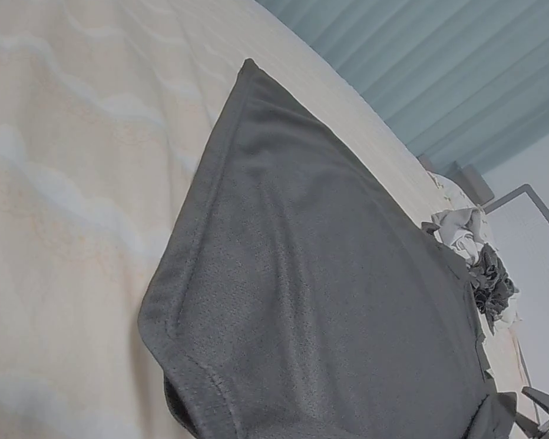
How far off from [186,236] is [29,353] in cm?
8.5

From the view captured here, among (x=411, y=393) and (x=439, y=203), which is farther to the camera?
(x=439, y=203)

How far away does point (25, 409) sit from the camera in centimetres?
6.2

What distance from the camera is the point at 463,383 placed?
1.030ft

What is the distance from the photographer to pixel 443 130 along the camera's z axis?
5.968 ft

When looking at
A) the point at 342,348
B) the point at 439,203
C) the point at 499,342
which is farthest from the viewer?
the point at 439,203

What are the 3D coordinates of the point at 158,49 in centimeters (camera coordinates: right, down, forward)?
(-9.4, -15.4, 24.9)

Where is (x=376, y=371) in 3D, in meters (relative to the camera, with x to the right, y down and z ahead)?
(0.077, 0.105, 0.200)

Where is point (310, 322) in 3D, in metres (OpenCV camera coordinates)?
(0.022, 0.060, 0.175)

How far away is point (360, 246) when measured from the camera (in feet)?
0.91

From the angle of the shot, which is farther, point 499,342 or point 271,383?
point 499,342

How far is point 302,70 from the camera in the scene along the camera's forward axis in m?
0.65

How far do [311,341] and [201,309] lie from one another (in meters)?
0.07

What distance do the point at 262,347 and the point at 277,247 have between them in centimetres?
6.7

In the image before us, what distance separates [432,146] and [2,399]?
2.20 metres

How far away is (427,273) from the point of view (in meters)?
0.39

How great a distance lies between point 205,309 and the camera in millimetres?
127

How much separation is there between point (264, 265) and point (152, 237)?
0.219 feet

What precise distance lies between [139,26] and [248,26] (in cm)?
42.1

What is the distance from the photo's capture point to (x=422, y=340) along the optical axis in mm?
280

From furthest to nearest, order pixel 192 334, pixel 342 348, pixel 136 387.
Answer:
pixel 342 348 → pixel 192 334 → pixel 136 387

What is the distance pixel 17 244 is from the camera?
0.272ft
